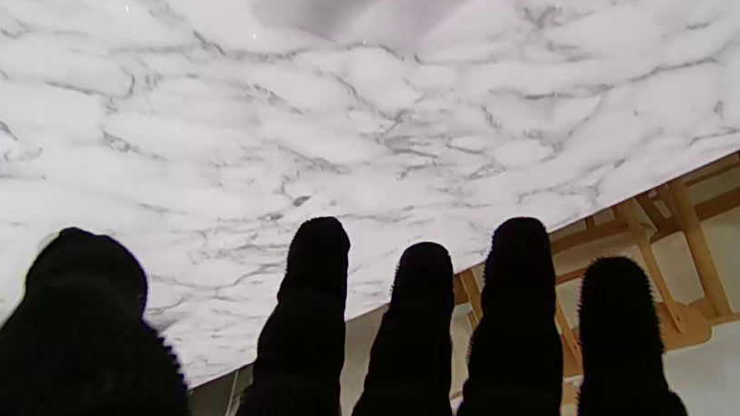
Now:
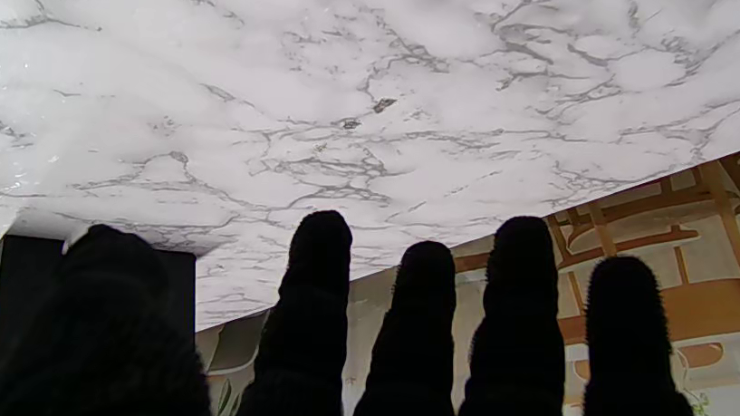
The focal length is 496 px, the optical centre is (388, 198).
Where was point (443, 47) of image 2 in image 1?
[340, 157]
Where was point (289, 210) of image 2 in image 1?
[236, 286]
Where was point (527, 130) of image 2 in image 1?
[434, 203]
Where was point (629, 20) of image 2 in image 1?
[490, 123]
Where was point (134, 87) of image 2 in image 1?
[78, 212]
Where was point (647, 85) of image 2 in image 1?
[525, 162]
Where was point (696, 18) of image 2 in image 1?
[545, 116]
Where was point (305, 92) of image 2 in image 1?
[230, 199]
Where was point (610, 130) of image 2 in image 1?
[508, 195]
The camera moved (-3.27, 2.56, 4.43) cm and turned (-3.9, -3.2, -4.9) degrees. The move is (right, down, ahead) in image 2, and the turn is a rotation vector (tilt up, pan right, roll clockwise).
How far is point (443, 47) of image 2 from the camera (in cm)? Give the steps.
Same point in image 1: (340, 157)
Lens distortion: small
Without the rotation = (340, 157) rotated by (3.9, 3.2, 4.9) degrees = (373, 120)
Disparity in y = 120 − 47 = 73 px
Pixels from centre = 120 − 198 = -78 px
Depth = (focal length × move down − pixels from centre × move ahead) / disparity = (496 × 2.56 − (-78) × 4.43) / 73 = (1269.76 − (-345.54)) / 73 = 1615.3 / 73 = 22.1 cm
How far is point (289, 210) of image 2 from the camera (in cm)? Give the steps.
Same point in image 1: (236, 286)
Lens distortion: small
Without the rotation = (236, 286) rotated by (3.9, 3.2, 4.9) degrees = (262, 239)
Disparity in y = 239 − 210 = 29 px
Pixels from centre = 239 − 198 = 41 px
Depth = (focal length × move down − pixels from centre × move ahead) / disparity = (496 × 2.56 − 41 × 4.43) / 29 = (1269.76 − 181.63) / 29 = 1088.13 / 29 = 37.5 cm
